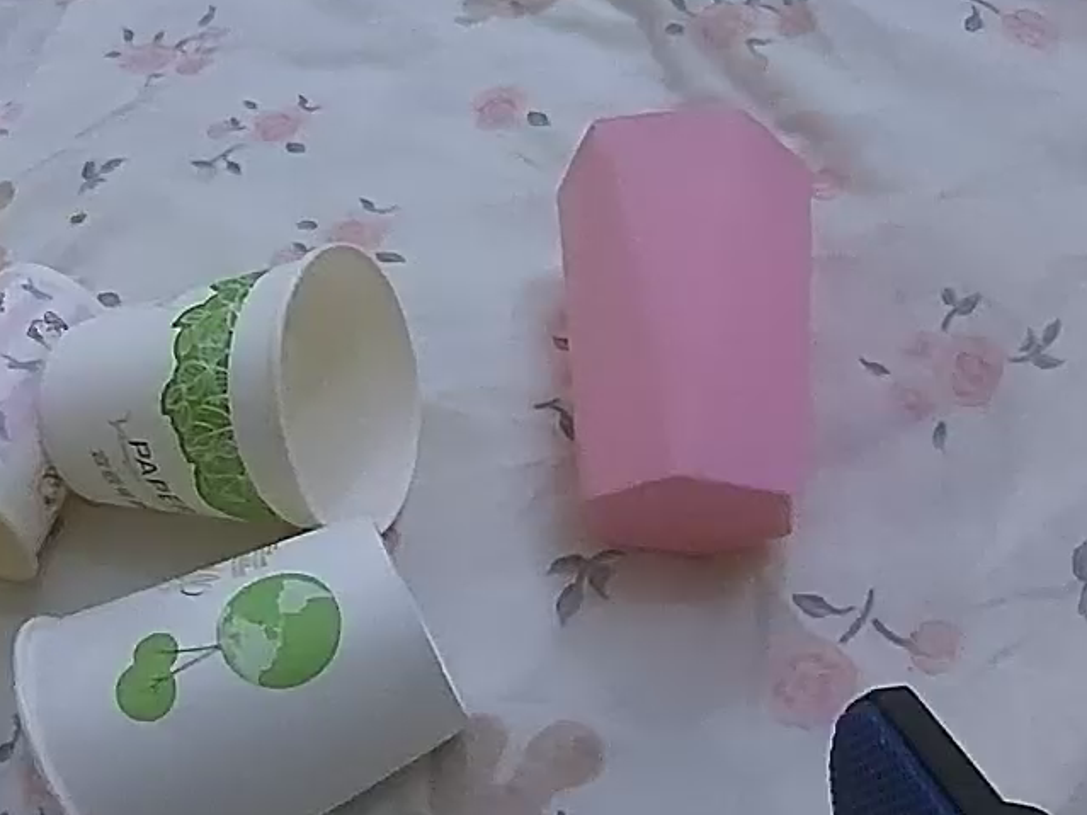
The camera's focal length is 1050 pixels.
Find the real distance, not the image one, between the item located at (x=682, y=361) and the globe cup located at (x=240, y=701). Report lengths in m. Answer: 0.113 metres.
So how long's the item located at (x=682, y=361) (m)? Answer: 0.104 metres.
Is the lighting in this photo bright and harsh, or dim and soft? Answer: Dim and soft
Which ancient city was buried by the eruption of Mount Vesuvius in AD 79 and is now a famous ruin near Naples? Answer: Pompeii
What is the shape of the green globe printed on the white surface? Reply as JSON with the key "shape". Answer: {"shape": "round"}
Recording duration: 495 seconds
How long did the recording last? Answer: The recording lasted 495 seconds.
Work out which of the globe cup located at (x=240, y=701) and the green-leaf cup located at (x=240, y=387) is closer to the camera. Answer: The globe cup.
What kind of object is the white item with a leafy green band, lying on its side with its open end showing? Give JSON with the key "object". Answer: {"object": "paper cup"}
